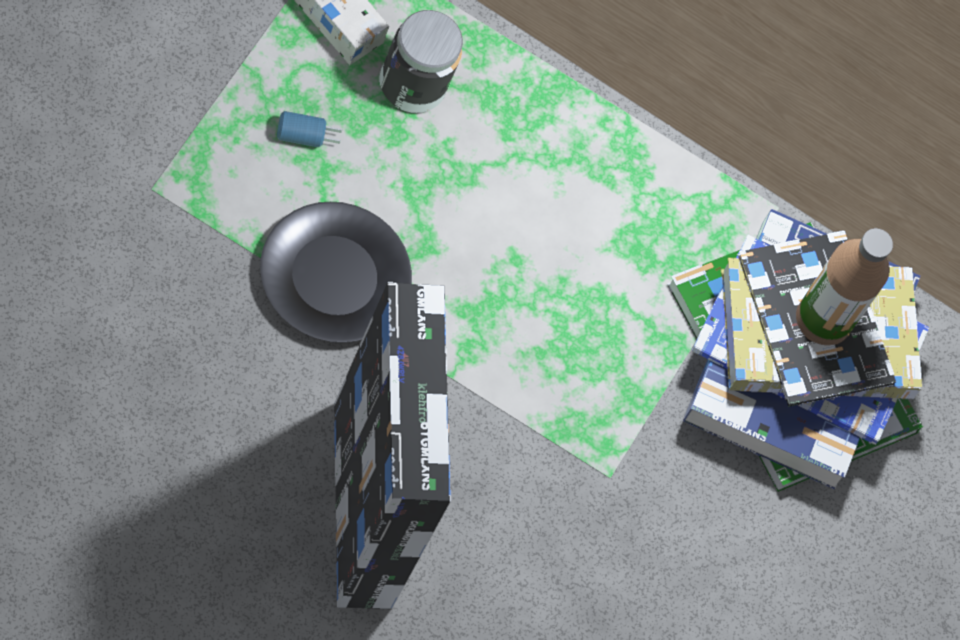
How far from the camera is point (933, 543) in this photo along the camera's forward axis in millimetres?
3956

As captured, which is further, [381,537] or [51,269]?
[51,269]

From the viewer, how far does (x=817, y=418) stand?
12.872 feet

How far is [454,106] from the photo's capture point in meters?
4.044

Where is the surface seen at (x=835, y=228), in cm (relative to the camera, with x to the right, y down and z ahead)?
(46.7, -12.0, 508.3)

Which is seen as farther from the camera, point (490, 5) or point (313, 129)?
point (490, 5)

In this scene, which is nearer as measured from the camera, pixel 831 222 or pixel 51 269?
pixel 51 269

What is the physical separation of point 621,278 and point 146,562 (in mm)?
594

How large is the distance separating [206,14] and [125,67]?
0.108 m

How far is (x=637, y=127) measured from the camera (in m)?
4.078

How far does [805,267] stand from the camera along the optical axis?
3.933 m

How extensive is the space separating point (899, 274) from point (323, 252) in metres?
0.590

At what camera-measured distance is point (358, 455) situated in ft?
12.210

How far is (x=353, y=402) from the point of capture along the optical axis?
12.359 feet

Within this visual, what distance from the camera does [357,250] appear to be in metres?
3.951

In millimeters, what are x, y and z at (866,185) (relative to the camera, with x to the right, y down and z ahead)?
(511, -178, 5118)

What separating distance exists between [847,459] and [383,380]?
1.838 feet

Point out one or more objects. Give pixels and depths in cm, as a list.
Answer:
- jar (421, 61): 393.6 cm
- book (786, 343): 389.4 cm
